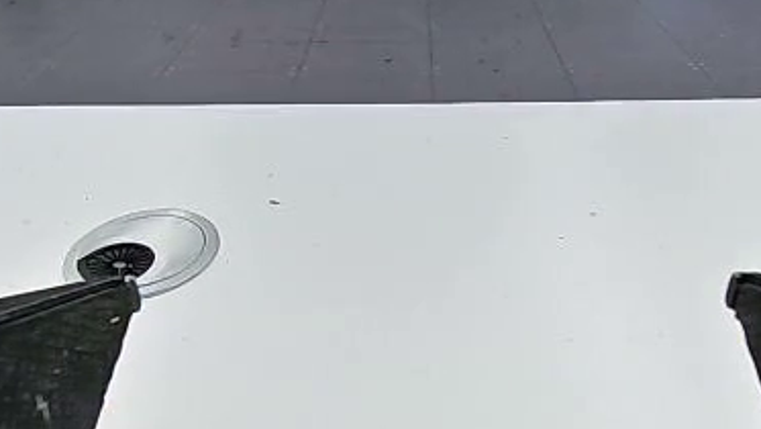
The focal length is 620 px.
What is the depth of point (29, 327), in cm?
7.3
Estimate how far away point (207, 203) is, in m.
0.301
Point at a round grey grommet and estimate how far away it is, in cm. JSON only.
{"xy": [160, 248], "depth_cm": 27.3}
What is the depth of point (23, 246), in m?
0.275
